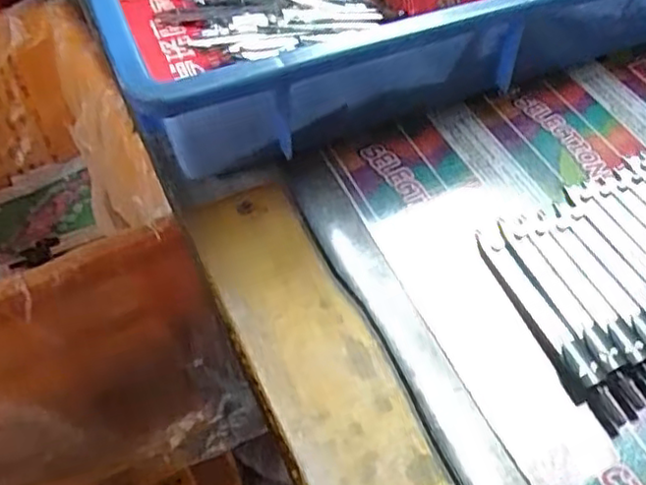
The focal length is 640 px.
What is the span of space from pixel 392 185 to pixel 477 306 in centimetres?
8.9

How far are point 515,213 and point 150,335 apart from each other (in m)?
0.35

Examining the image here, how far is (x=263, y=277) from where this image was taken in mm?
327

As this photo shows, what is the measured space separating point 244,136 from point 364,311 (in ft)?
0.37

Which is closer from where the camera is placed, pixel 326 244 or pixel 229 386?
pixel 326 244

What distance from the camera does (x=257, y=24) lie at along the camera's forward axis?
0.41m

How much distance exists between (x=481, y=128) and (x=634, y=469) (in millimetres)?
213

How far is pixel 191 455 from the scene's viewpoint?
677 mm

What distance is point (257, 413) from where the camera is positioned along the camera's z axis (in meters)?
0.66

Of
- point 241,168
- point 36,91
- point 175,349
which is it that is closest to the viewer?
point 241,168

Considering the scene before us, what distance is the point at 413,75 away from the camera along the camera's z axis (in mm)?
357

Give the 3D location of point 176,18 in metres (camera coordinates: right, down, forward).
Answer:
(-0.099, -0.153, 0.443)

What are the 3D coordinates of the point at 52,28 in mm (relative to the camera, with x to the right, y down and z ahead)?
(-260, -210, 648)

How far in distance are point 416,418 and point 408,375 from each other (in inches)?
0.72

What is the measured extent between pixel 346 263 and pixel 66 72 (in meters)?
0.49

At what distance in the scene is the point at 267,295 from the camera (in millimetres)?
320

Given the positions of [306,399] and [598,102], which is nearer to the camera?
[306,399]

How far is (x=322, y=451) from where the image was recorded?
10.82 inches

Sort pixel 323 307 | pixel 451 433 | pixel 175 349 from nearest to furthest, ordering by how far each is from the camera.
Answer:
pixel 451 433, pixel 323 307, pixel 175 349

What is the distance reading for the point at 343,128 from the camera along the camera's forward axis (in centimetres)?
37.6

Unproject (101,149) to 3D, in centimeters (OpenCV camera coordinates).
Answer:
(-21.3, -9.3, 65.7)

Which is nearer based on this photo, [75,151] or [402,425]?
[402,425]

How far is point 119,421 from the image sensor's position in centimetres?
63.3
